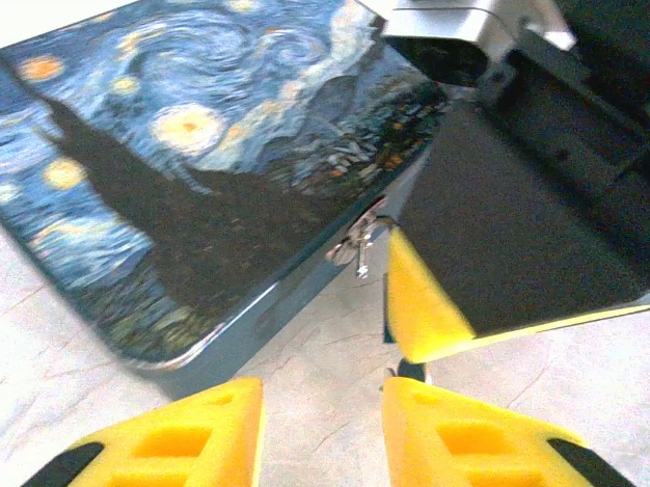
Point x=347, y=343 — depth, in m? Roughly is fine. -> 0.19m
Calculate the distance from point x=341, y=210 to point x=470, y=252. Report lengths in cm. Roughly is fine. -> 5cm
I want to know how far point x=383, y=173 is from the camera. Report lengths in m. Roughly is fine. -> 0.14m
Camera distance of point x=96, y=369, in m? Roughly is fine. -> 0.16m
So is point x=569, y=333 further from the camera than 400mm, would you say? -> no
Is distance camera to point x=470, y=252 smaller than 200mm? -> yes
